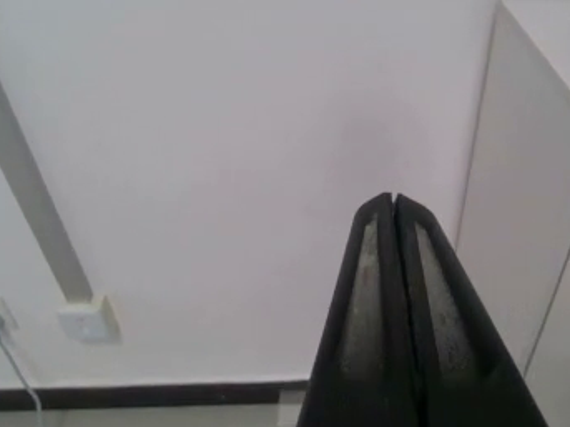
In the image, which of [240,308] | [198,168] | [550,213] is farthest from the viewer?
[240,308]

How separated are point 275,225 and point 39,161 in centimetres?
28.3

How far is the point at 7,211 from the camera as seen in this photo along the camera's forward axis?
2.350 ft

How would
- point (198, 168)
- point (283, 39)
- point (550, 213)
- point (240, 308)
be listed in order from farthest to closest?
point (240, 308)
point (198, 168)
point (283, 39)
point (550, 213)

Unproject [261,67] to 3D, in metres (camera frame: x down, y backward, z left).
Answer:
(-0.151, -0.579, 0.023)

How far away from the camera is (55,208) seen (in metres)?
0.71

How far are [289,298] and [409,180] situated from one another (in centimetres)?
26.2

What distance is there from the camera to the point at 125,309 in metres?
0.83

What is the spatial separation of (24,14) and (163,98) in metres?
0.15

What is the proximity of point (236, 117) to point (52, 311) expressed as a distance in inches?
17.15

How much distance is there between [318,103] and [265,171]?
10.9 cm

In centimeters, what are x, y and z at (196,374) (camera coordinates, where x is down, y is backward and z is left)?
(27.1, -92.7, 14.6)

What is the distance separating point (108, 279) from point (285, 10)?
451 millimetres

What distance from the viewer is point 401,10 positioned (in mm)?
534

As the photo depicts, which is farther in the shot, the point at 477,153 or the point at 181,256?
the point at 181,256

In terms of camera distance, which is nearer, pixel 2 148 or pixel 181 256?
pixel 2 148

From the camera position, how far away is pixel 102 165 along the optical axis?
0.67m

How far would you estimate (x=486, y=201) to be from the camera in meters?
0.58

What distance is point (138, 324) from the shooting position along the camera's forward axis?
84.9 centimetres

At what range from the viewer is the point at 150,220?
71.4 centimetres

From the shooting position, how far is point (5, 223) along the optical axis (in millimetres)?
730

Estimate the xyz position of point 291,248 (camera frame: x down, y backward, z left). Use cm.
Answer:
(4.7, -73.7, -1.0)

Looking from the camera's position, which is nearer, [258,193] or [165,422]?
[258,193]
